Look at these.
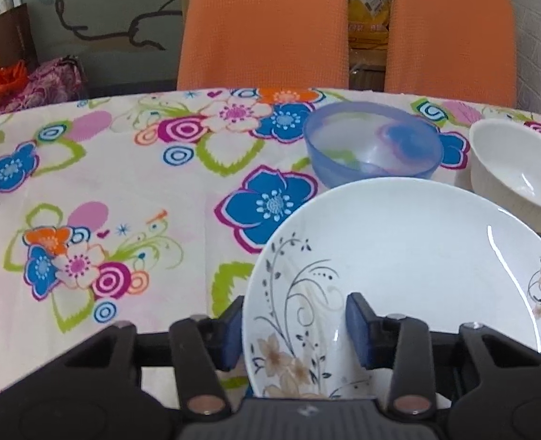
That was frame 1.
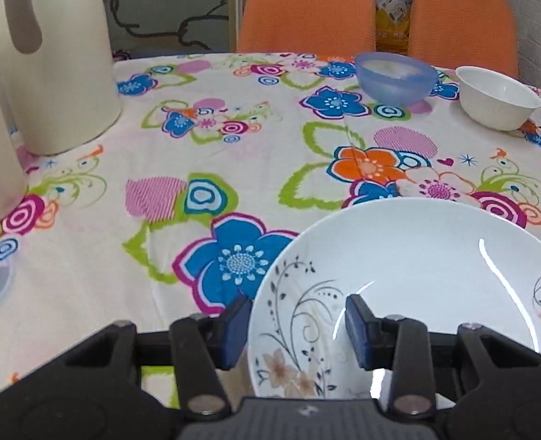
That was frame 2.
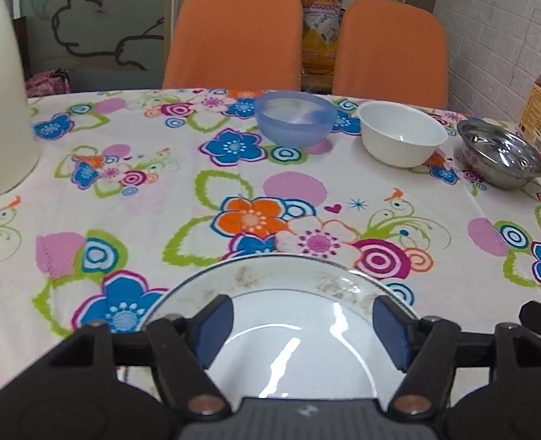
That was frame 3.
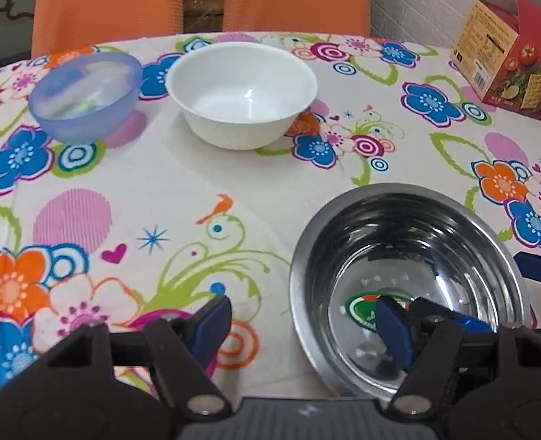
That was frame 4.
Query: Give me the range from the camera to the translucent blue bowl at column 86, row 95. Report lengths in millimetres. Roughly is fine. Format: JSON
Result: {"value_mm": 287}
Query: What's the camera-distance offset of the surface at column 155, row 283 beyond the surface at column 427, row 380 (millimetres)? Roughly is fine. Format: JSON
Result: {"value_mm": 137}
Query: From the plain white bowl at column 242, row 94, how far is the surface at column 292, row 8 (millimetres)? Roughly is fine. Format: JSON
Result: {"value_mm": 593}
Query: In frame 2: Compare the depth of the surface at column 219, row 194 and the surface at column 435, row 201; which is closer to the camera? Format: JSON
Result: {"value": "surface at column 435, row 201"}
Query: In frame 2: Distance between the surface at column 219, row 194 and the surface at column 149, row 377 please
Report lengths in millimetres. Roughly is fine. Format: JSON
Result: {"value_mm": 145}
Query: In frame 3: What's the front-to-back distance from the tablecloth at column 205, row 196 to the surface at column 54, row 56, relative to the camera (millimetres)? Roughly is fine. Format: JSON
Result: {"value_mm": 948}
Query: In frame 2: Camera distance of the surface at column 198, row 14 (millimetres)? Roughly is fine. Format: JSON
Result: {"value_mm": 1307}
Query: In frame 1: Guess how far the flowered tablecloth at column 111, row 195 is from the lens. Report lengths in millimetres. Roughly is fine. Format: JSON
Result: {"value_mm": 257}
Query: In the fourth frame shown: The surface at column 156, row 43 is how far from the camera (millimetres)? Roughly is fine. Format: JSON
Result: {"value_mm": 359}
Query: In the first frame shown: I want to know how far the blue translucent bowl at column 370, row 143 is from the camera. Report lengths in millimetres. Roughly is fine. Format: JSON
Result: {"value_mm": 280}
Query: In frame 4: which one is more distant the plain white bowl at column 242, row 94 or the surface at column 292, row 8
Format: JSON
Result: {"value": "surface at column 292, row 8"}
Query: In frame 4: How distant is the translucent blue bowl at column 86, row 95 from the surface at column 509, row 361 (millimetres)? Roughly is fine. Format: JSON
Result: {"value_mm": 356}
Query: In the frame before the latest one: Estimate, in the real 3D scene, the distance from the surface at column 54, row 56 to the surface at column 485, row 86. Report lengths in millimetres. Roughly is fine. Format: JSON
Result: {"value_mm": 1777}
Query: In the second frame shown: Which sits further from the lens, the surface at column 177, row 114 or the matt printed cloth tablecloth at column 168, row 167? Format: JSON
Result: {"value": "surface at column 177, row 114"}
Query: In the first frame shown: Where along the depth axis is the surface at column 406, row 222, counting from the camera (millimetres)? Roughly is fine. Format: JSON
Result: {"value_mm": 180}
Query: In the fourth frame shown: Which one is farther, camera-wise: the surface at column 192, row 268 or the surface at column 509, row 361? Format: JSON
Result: {"value": "surface at column 192, row 268"}
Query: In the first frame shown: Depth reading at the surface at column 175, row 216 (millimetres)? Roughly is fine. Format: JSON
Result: {"value_mm": 242}
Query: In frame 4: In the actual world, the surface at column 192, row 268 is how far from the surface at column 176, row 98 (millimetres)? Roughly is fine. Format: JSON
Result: {"value_mm": 115}
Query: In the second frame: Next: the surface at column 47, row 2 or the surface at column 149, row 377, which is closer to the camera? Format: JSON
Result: {"value": "surface at column 149, row 377"}
